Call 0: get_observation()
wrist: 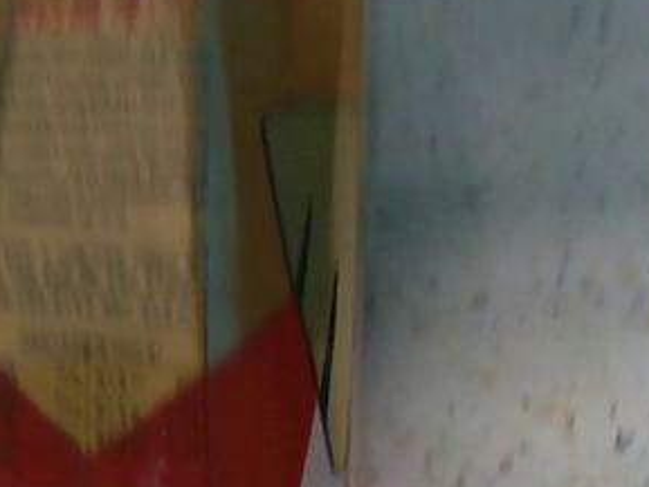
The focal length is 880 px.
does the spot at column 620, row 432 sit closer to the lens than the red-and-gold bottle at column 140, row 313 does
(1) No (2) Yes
(1) No
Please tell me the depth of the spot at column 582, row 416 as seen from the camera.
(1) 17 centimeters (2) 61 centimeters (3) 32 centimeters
(1) 17 centimeters
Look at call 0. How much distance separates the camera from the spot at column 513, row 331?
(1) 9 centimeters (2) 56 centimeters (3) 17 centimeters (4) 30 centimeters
(3) 17 centimeters
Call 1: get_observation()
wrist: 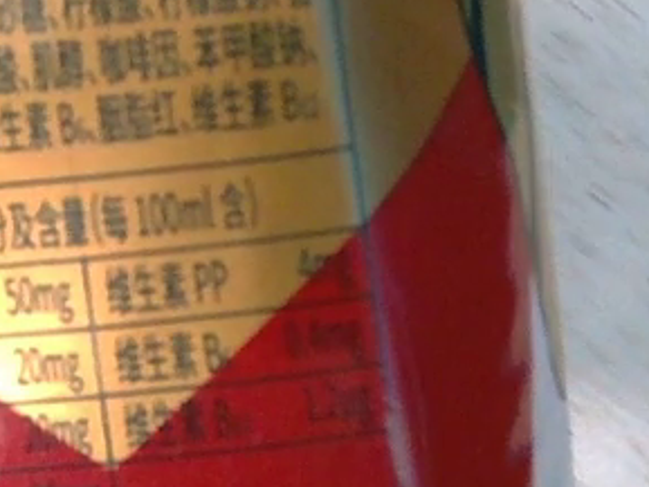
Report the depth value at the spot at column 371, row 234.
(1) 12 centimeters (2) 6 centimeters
(2) 6 centimeters
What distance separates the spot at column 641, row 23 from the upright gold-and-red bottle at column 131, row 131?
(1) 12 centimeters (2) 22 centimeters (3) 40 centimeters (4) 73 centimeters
(2) 22 centimeters
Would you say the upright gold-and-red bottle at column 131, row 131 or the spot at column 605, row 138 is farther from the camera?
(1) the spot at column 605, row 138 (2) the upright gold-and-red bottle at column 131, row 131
(1) the spot at column 605, row 138
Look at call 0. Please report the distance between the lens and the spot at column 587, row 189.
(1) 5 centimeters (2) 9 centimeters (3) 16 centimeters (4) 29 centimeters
(3) 16 centimeters
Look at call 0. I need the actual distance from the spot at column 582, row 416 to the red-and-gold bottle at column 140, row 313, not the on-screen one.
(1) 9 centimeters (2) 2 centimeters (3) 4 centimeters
(1) 9 centimeters
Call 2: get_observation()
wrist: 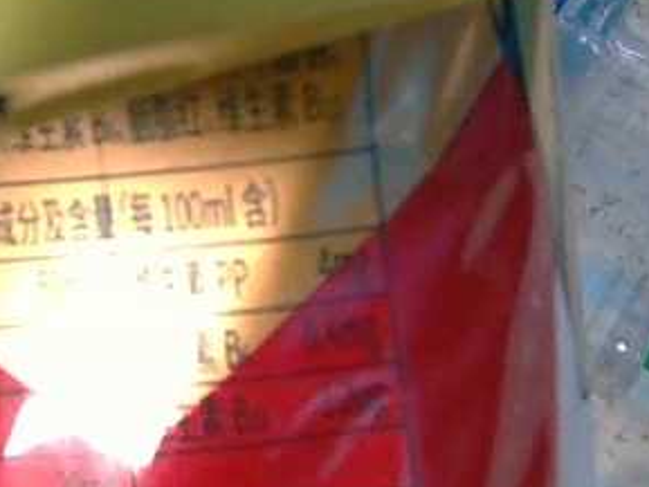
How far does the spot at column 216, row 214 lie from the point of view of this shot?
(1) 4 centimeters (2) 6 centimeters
(2) 6 centimeters
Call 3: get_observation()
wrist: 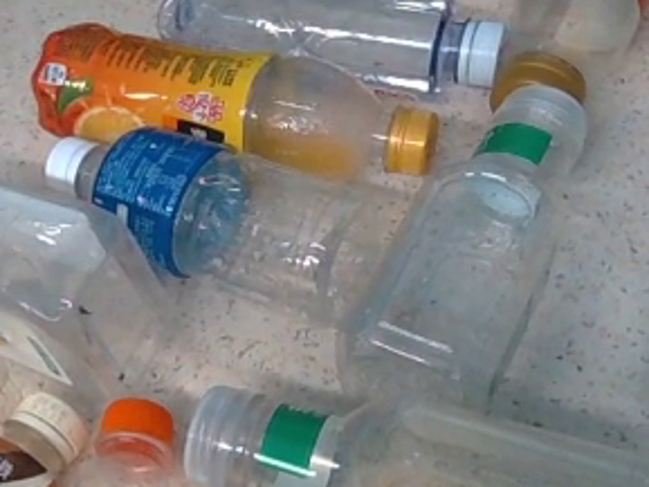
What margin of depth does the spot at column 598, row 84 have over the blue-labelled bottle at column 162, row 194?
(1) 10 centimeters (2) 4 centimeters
(1) 10 centimeters
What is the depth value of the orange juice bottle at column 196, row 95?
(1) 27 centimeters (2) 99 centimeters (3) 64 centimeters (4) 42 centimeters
(4) 42 centimeters
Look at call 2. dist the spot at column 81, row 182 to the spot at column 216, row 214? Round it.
1 centimeter
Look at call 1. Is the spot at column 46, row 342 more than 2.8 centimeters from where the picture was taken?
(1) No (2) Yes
(2) Yes
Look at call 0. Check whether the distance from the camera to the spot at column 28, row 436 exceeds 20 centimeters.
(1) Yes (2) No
(2) No
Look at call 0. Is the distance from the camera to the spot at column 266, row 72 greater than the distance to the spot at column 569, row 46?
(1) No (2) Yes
(1) No
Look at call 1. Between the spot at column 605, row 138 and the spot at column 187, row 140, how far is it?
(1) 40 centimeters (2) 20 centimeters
(2) 20 centimeters
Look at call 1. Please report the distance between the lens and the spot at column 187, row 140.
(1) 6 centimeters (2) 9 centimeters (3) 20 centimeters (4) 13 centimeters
(1) 6 centimeters
